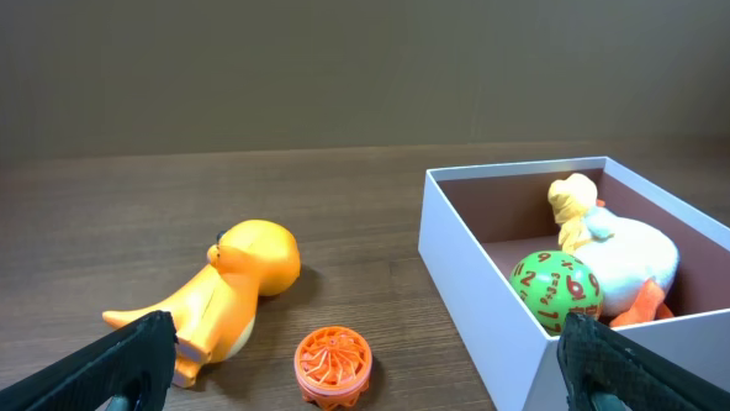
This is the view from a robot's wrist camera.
Suppose a robot must pull the green ball at pixel (554, 282), not push it, so it lines up with the image centre. Which side of the green ball at pixel (554, 282) should the gripper hold, right or left?
Answer:
left
If something struck the box at pixel (487, 224) on its right as seen in the photo, would the box at pixel (487, 224) move toward the middle or the edge of the frame?
Answer:
the middle
In an unaltered print of this photo, which half, right or left, should you tell a friend to check for the green ball at pixel (554, 282)?
Answer:
right
Is the left half of the image free of the part of the box at pixel (487, 224)?
Answer:
yes
